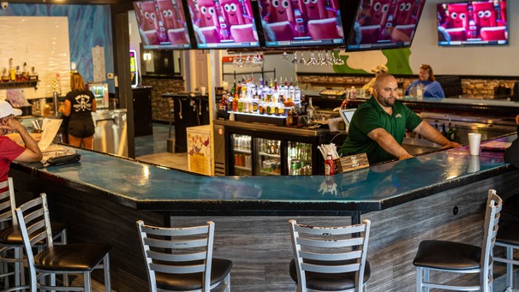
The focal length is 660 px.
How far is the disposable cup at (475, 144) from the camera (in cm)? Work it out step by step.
Endpoints: (474, 132), (474, 155)
Physical span ≈ 18.2 cm
Span in the image = 155 - 132 = 23 px
Distance = focal length × physical span / span in the image = 660 × 18.2 / 23 = 522.3 cm
